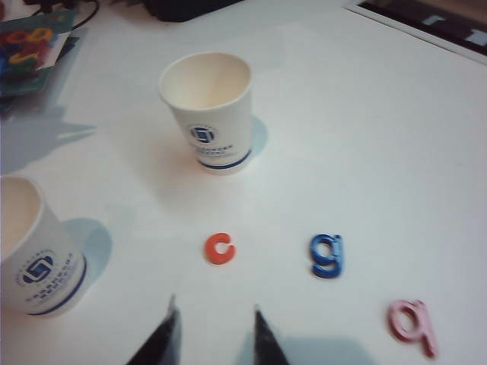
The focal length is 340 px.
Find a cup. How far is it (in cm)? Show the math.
Pixel: (205, 87)
Opposite edges: (204, 53), (206, 169)
Size in pixels = √((206 − 204)² + (169 − 53)²) = 116 px
True size ≈ 9.6 cm
Depth = focal length × true size ÷ size in pixels = 340 × 9.6 ÷ 116 = 28.1 cm
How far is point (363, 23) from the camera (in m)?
0.444
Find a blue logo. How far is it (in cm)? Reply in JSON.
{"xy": [39, 269], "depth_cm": 20.6}
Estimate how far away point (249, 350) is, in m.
0.218
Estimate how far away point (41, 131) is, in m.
0.379
